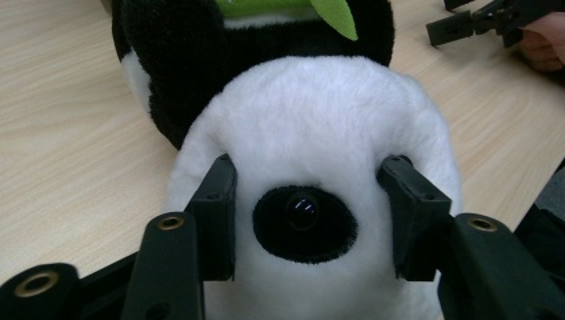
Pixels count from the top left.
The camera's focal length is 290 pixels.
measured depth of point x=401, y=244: 8 centimeters
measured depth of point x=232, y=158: 10 centimeters
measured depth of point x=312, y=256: 9 centimeters
